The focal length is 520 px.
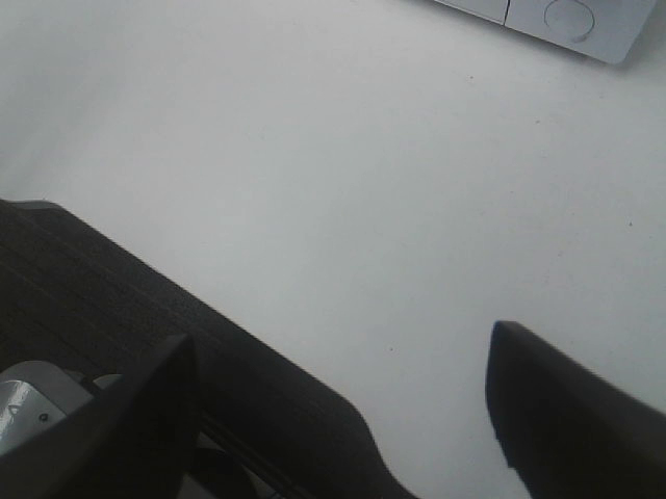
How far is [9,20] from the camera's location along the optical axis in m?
0.529

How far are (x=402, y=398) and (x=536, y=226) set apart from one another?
0.152 meters

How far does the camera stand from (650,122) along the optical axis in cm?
38.6

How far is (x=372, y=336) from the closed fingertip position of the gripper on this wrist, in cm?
25.0

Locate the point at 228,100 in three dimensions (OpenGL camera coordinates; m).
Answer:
(-0.091, 0.113, -0.454)

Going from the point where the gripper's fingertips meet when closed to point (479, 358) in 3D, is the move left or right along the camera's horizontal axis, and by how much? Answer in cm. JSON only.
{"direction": "right", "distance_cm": 3.0}

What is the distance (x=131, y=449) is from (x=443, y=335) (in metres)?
0.307

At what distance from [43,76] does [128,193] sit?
0.166 meters

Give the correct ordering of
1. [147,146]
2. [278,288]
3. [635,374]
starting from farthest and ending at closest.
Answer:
1. [147,146]
2. [278,288]
3. [635,374]

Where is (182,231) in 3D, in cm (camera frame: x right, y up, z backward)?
(-11.9, -0.1, -41.3)

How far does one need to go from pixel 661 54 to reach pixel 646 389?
0.836ft

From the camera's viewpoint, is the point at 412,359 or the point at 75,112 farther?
the point at 75,112

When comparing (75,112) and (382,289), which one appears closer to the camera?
(382,289)

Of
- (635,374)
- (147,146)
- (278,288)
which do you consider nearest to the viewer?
(635,374)

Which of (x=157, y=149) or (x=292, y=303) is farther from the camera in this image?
(x=157, y=149)

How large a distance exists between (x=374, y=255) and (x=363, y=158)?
0.259 feet

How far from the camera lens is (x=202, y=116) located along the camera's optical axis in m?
0.451

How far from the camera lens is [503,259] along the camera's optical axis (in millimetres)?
362

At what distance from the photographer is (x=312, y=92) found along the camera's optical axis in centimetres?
43.9

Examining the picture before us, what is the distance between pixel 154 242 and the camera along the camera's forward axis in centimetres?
41.5

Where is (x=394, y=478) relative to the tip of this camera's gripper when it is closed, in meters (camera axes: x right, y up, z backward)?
(0.039, -0.126, -0.210)

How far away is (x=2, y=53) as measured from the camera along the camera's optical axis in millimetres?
514

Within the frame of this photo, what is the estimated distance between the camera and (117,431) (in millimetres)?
72

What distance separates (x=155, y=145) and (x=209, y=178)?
0.063 meters

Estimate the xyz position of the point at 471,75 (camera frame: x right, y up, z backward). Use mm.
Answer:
(112, 124, -421)

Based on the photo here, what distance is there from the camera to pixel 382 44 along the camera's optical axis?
0.442m

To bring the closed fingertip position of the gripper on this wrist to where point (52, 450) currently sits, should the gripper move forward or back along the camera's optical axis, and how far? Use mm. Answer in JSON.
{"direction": "back", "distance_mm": 55}
